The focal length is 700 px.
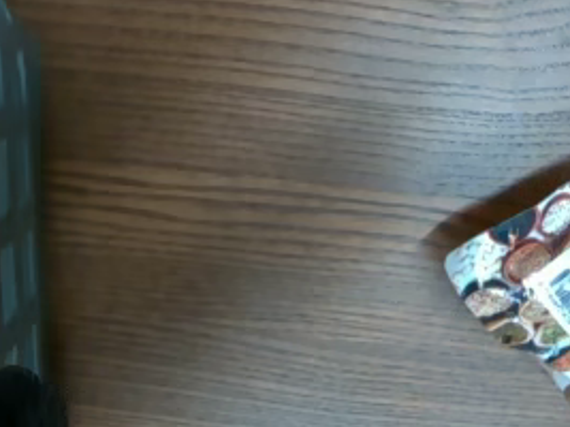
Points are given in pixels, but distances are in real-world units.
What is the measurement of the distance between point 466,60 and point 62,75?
0.178m

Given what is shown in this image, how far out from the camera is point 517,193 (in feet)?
1.008

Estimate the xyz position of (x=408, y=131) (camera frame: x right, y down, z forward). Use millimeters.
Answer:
(56, -37, 307)

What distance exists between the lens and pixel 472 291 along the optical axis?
0.298 meters

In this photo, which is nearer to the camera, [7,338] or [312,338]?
[7,338]

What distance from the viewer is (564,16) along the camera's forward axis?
0.292 meters

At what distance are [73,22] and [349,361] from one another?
196 mm

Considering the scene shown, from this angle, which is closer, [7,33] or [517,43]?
[7,33]

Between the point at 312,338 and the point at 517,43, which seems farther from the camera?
the point at 312,338

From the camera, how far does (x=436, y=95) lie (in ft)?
0.994

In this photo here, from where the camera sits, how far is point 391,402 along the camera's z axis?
33.0 centimetres

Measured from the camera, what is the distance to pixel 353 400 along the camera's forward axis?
1.088ft

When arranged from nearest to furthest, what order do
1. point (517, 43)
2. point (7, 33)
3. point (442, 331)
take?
1. point (7, 33)
2. point (517, 43)
3. point (442, 331)

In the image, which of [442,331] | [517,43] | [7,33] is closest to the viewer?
[7,33]

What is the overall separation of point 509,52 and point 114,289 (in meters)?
0.208

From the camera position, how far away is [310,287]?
324 millimetres

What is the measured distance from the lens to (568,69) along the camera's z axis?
29.6 centimetres

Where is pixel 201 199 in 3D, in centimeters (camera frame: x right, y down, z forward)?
(-3.6, -0.7, 32.1)

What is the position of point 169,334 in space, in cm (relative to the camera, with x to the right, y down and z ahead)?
(-5.1, 5.4, 33.4)

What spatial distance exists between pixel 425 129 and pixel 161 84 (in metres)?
0.119

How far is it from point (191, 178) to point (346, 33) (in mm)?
95

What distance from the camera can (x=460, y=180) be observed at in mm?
309

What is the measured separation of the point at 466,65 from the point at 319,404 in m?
0.171
